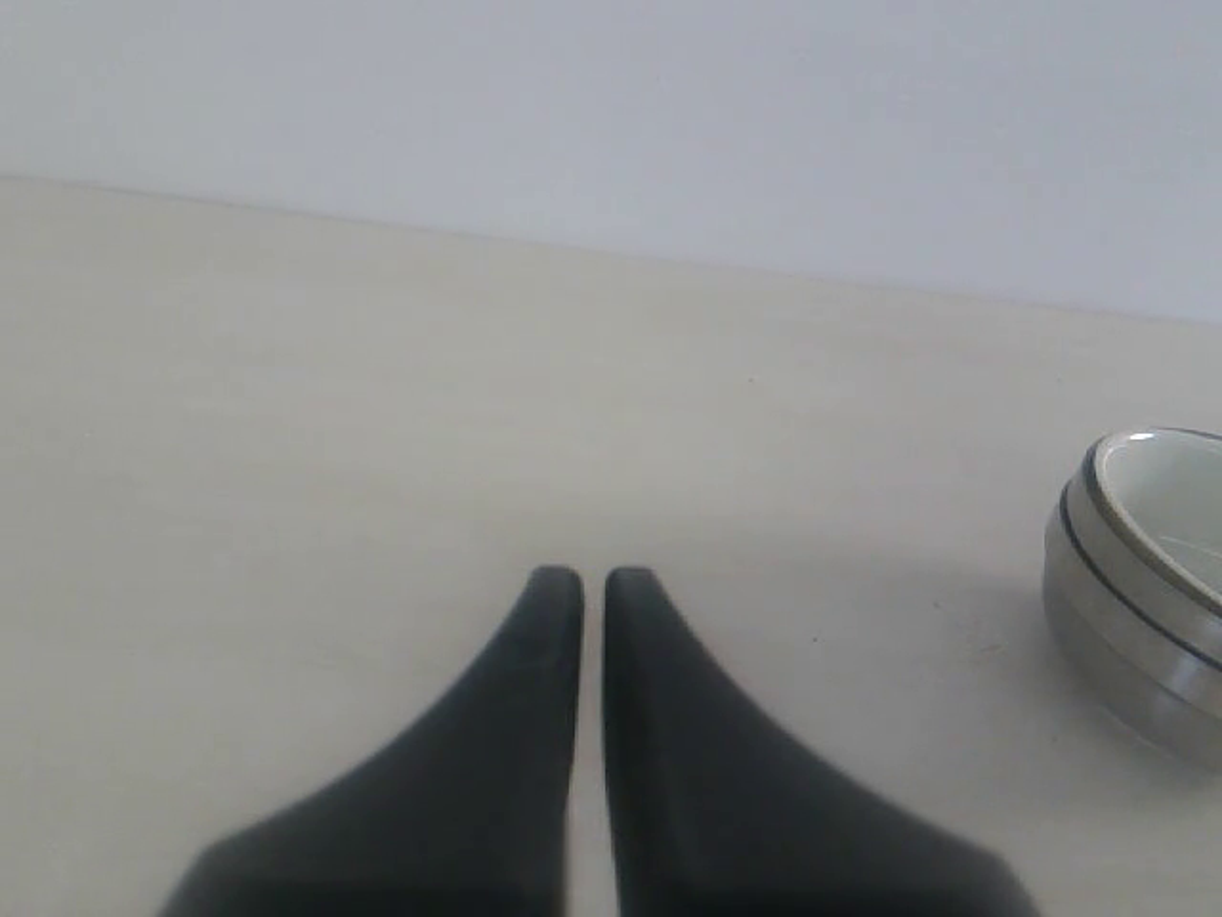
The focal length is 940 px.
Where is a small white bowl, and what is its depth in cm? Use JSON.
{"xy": [1135, 526], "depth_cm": 31.5}
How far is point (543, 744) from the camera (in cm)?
7.5
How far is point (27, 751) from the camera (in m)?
0.30
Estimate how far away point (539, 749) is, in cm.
7.3
